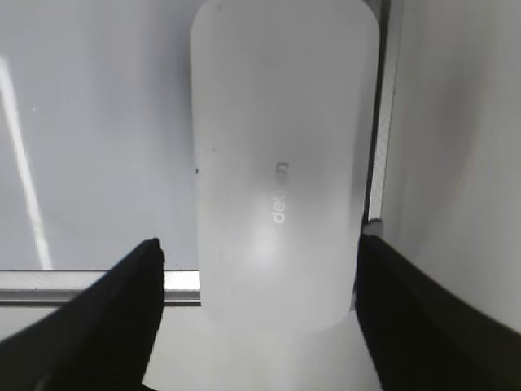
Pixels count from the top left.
if the hand moves 2.3 centimetres straight ahead, does it still fall short of the eraser located at (277,163) -> yes
